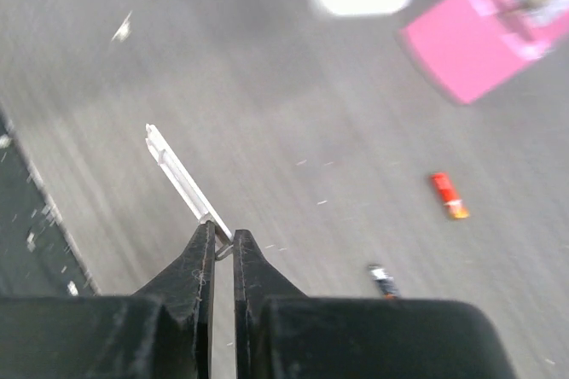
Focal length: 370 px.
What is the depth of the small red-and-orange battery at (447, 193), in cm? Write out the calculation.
True size ≈ 4.3 cm
Edge pixels: (437, 173), (461, 218)
Size in the image = √((461 − 437)² + (218 − 173)²) = 51 px
Depth = focal length × true size / size in the image = 370 × 4.3 / 51 = 31.2 cm
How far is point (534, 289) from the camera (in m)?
0.319
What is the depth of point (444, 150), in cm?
31.9
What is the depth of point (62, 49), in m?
0.252
